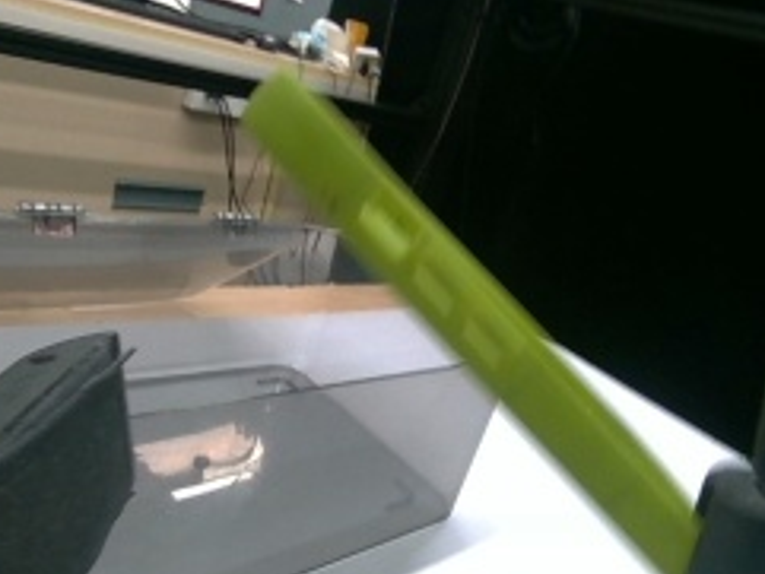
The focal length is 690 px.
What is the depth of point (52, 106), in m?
1.330
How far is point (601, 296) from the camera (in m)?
1.437
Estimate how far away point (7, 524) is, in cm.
6.4
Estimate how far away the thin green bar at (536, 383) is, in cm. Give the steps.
Real size: about 12.1 cm
Opposite edges: (259, 90), (693, 549)
Size in pixels = sqrt((693 - 259)^2 + (549 - 90)^2) = 632 px
Distance from the camera = focal length * real size / size in pixels = 690 * 12.1 / 632 = 13.2 cm
